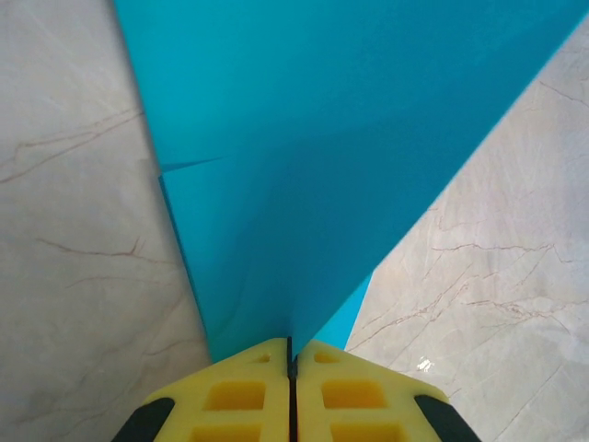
I want to touch the teal paper sheet at pixel x=311, y=123. How should I move, in my own frame? Use a full sentence.
Expressed in the hand's own frame, the displacement to the teal paper sheet at pixel x=311, y=123 is 1 cm to the right, 5 cm up and 3 cm forward.
